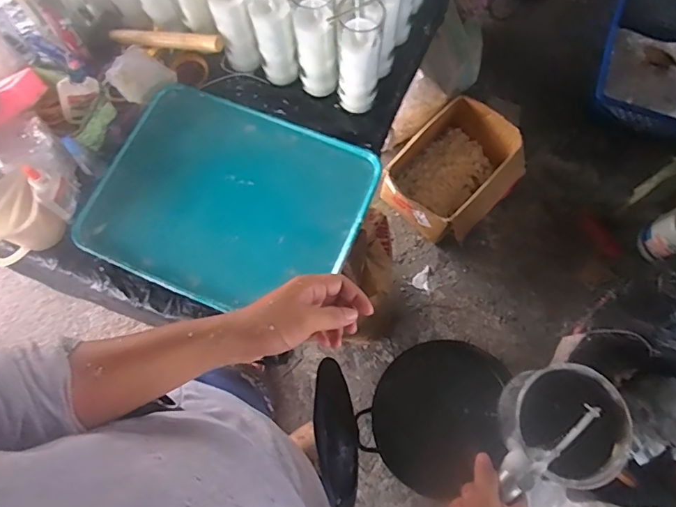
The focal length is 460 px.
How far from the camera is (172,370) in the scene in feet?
1.36

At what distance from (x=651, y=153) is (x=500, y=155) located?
528 millimetres

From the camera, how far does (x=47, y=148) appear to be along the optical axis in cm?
71.7

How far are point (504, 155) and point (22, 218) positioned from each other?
1231 millimetres

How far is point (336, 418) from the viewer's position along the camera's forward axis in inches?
39.97

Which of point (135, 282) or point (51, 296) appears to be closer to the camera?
point (135, 282)

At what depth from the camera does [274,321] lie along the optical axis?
1.384 ft

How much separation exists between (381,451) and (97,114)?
2.895 ft

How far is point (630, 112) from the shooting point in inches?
57.96

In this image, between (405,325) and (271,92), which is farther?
(405,325)

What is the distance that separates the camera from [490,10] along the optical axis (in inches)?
67.54

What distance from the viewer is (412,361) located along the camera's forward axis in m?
1.07

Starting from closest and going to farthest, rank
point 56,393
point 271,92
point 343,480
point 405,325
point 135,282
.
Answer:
point 56,393, point 135,282, point 271,92, point 343,480, point 405,325

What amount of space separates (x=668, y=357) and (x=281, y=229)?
36.49 inches

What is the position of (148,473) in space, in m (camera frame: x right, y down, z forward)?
(-0.136, 0.157, 0.330)

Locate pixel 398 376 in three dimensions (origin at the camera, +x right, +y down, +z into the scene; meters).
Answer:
(0.140, 0.283, 1.062)

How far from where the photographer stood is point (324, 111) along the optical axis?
0.84 meters

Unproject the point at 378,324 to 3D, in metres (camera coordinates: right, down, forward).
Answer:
(0.121, 0.211, 1.375)

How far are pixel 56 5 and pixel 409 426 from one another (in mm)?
1066

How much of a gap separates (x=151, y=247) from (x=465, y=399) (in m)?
0.73

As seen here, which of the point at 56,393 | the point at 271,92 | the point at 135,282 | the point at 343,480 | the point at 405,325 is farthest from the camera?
the point at 405,325

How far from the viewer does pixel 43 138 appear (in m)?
0.71
